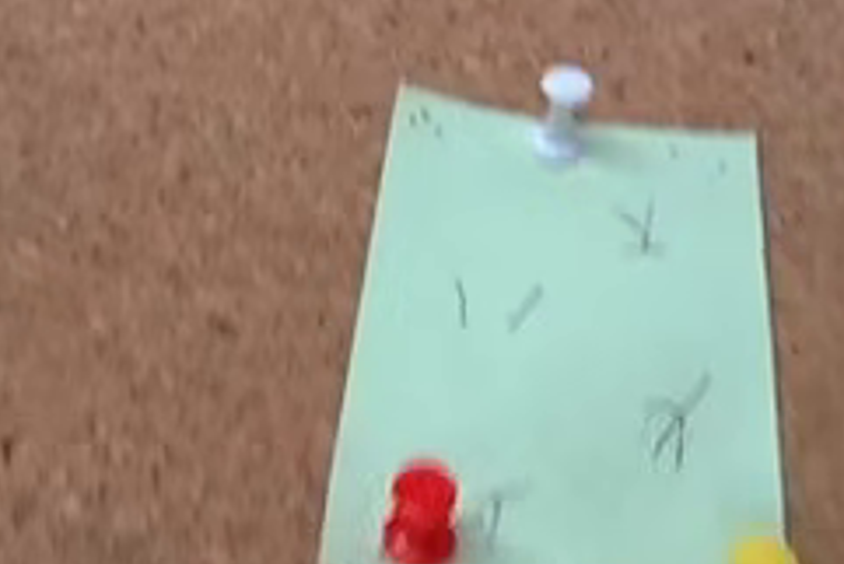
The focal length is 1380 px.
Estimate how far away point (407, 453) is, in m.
0.16
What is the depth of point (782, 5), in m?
0.21
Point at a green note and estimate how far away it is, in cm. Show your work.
Position in the image: (569, 366)
Opposite edges: (358, 318), (776, 388)
Apparent size = √((776 - 358)² + (388 - 318)²) = 424 px
Physical size ≈ 5.1 cm
Distance = focal length × physical size / apparent size = 1380 × 5.1 / 424 = 16.6 cm
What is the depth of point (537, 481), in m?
0.15
